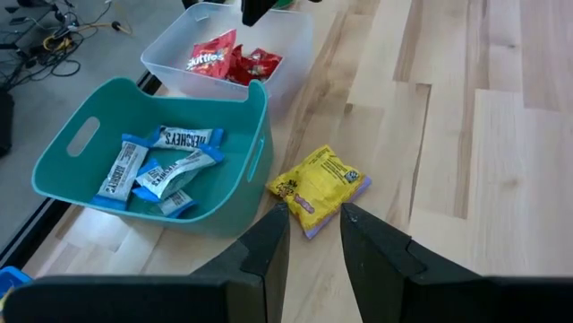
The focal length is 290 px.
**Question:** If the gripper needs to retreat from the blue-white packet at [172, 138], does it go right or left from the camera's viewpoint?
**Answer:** right

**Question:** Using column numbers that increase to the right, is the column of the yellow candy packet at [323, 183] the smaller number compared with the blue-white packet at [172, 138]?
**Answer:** no

